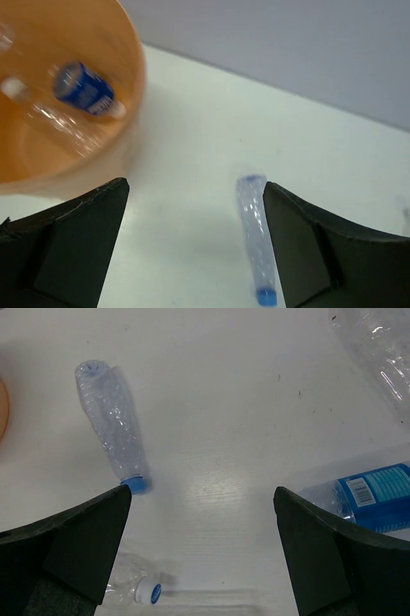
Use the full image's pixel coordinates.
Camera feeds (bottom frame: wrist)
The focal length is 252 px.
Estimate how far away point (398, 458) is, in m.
0.282
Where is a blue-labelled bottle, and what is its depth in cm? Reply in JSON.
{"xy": [375, 497], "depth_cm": 23.3}
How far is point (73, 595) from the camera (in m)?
0.091
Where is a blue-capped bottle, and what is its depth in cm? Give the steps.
Position in the image: (112, 424)
Edge pixels: (89, 360), (144, 492)
Span in pixels = √((144 - 89)² + (492 - 360)²) = 143 px
Physical span ≈ 23.2 cm
Distance from the camera = focal length · physical span / span in pixels = 252 · 23.2 / 143 = 40.9 cm
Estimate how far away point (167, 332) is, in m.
0.394
